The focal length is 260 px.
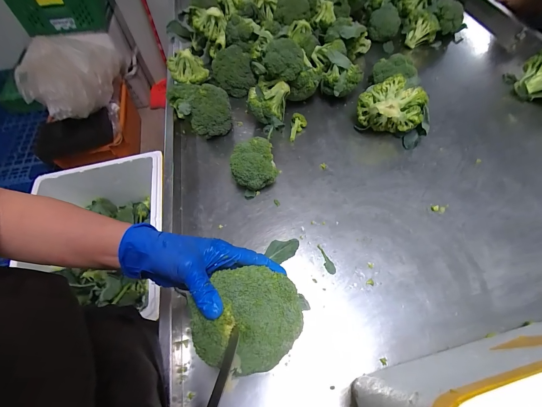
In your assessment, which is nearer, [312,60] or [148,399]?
[148,399]

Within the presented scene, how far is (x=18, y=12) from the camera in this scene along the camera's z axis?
1315mm

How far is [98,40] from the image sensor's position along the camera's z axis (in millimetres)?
1398

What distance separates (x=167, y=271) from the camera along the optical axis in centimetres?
26.1

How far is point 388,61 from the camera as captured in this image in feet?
2.20

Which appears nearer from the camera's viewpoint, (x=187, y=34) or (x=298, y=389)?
(x=298, y=389)

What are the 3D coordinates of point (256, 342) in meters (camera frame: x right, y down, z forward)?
(-0.014, 0.130, 0.247)

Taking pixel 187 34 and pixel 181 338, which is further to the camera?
pixel 187 34

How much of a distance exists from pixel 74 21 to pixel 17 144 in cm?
88.1

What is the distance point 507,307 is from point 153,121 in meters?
2.05

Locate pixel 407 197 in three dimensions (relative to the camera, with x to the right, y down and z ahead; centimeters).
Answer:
(29.5, -1.2, 56.8)

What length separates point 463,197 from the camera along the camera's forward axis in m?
0.56

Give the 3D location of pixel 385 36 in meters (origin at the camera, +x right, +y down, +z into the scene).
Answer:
(0.372, -0.544, 0.856)

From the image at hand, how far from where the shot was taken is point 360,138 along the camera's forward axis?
0.68 meters

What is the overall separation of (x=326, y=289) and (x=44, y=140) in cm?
166.9

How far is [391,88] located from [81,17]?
159.1 centimetres

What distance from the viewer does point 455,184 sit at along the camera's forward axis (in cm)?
57.9

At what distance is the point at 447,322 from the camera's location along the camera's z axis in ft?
1.45

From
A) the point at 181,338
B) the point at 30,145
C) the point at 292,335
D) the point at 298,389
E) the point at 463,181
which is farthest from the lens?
the point at 30,145

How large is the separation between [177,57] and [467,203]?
802 mm

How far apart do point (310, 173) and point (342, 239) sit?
18.0 cm

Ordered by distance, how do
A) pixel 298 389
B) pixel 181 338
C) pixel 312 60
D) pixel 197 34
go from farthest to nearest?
1. pixel 197 34
2. pixel 312 60
3. pixel 181 338
4. pixel 298 389

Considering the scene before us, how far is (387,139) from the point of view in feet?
2.19
